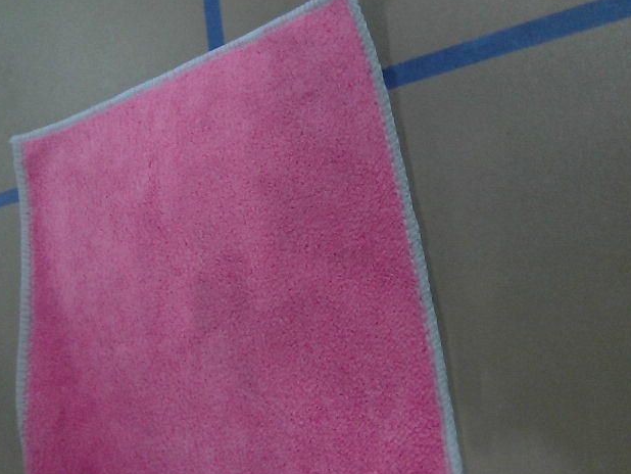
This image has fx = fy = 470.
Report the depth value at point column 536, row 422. 0.175 meters.
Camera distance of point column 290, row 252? 0.222 meters.
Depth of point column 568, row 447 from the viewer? 0.170 meters.
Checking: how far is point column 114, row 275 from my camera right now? 0.270 meters.
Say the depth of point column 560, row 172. 0.177 meters.
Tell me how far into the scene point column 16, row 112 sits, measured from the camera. 0.322 meters.
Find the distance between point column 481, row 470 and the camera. 0.182 meters.
